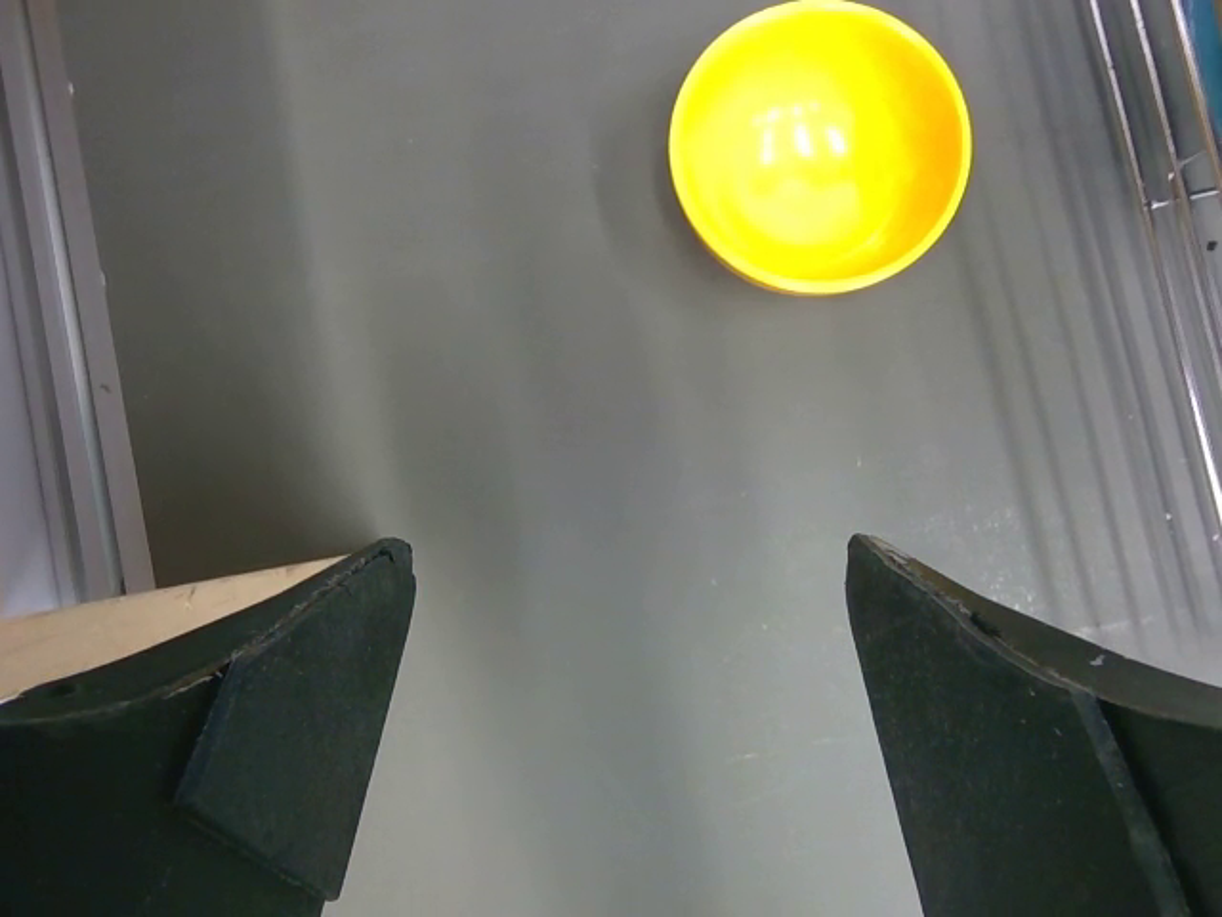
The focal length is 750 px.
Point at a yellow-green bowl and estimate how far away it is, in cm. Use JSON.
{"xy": [821, 132], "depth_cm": 31.0}
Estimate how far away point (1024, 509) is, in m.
0.322
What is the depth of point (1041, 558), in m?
0.320
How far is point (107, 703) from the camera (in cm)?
6.9
